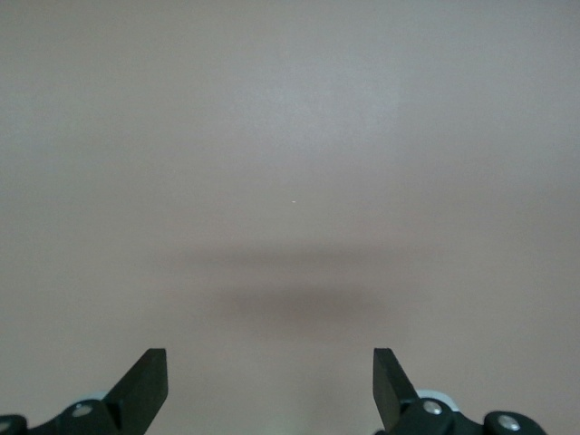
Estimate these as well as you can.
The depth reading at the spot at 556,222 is fifty-eight centimetres.
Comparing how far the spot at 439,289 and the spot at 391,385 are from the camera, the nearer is the spot at 391,385.
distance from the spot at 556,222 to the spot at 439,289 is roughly twenty-two centimetres
